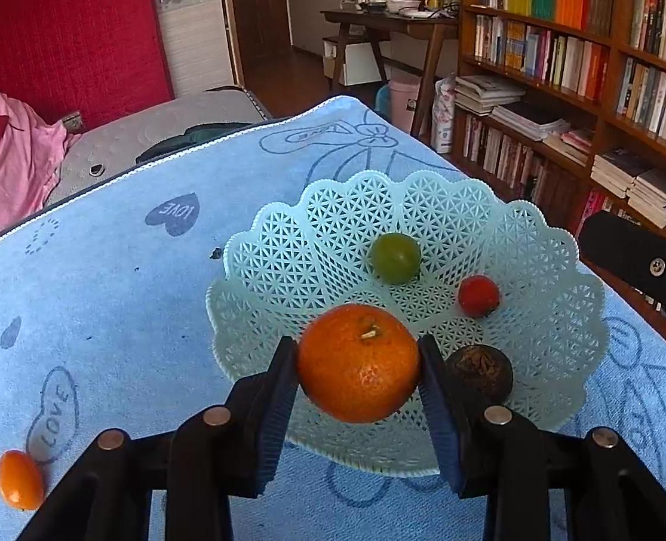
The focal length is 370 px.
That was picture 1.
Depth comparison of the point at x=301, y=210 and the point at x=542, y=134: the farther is the point at x=542, y=134.
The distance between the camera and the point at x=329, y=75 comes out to 278 cm.
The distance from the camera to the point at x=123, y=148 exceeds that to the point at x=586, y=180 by 36 cm.
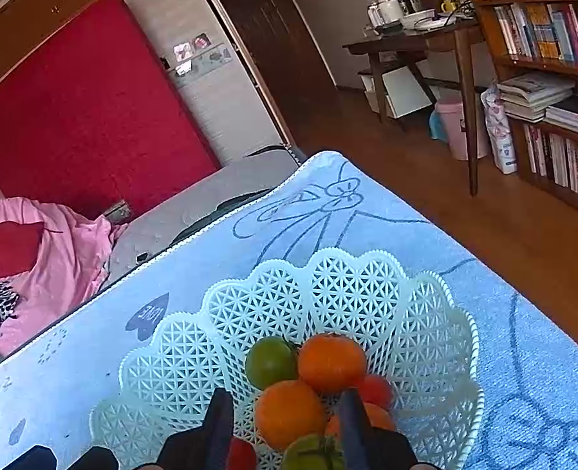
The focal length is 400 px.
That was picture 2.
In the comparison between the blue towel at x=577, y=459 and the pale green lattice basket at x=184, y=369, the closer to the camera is the blue towel.
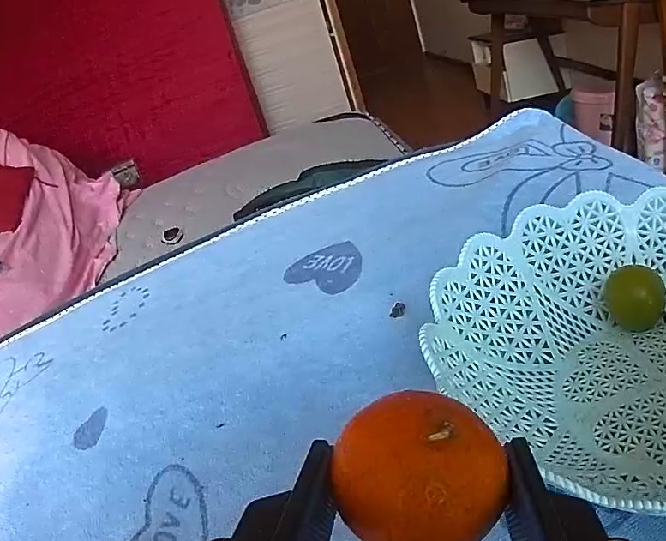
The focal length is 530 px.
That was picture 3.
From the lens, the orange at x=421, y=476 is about 9 cm away.
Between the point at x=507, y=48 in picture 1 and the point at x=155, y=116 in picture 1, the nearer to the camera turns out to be the point at x=507, y=48 in picture 1.
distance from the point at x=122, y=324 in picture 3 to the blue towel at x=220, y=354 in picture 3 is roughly 15 cm
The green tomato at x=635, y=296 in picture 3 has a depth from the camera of 23 cm.
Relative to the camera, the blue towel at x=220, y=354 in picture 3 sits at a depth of 36 cm.
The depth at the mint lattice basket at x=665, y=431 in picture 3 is 19 cm.
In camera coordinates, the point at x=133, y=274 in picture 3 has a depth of 55 cm.
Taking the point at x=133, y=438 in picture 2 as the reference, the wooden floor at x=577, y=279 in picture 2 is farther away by 80 cm.
